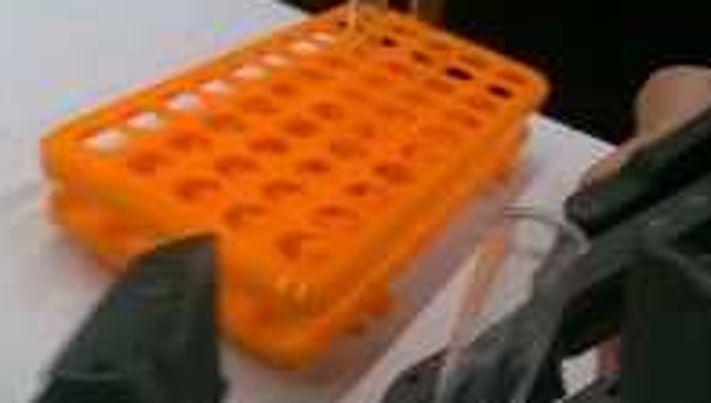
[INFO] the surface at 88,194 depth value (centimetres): 28
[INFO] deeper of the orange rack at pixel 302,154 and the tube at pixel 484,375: orange rack
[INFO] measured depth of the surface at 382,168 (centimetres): 32
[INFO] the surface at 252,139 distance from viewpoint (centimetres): 31
